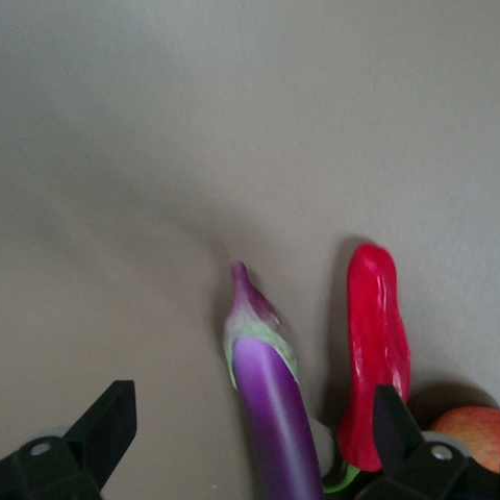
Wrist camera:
Prompt: The gripper tips — how far from the red chili pepper @ (377, 339)?
Response: about 87mm

